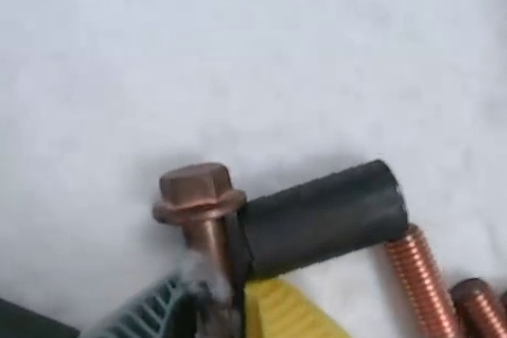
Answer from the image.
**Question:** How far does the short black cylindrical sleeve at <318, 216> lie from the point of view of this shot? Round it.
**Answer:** 11 centimeters

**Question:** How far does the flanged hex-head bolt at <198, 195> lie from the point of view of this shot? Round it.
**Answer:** 11 centimeters

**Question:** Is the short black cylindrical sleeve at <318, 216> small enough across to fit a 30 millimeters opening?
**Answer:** yes

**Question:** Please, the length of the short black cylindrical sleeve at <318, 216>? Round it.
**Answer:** 4 centimeters

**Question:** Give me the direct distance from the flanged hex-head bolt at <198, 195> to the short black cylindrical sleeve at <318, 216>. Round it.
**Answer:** 3 centimeters

